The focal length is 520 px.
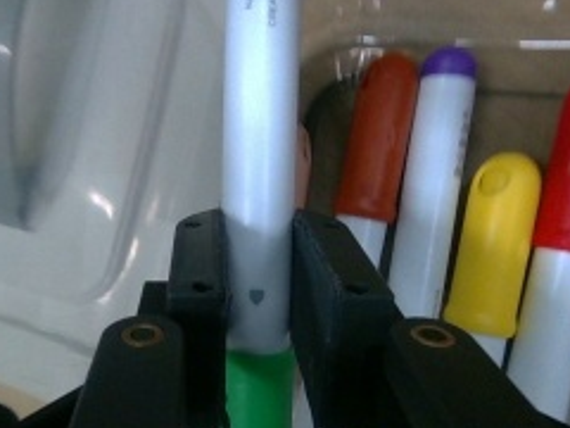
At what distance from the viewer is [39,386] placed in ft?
0.579

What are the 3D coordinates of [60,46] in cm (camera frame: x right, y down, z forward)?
(-8.1, -6.0, 17.7)

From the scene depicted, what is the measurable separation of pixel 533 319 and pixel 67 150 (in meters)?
0.154

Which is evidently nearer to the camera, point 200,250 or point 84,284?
point 200,250

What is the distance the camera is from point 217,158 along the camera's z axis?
173 mm

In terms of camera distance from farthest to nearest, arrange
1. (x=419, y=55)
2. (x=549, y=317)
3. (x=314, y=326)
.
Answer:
(x=419, y=55)
(x=549, y=317)
(x=314, y=326)

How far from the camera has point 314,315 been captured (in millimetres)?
86

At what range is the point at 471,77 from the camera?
0.502 ft

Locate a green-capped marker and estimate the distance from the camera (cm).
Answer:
(262,186), 10.0 cm

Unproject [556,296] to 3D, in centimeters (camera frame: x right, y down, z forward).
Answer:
(6.7, 2.1, 14.0)

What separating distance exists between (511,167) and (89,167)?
0.434 feet

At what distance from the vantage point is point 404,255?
0.148 metres

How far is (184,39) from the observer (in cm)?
17.6

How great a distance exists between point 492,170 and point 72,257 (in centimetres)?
13.7

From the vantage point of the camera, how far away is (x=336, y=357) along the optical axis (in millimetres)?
78

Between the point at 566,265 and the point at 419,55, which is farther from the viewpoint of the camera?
the point at 419,55

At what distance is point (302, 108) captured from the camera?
17.2cm

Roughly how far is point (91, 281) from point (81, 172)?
1.55 inches
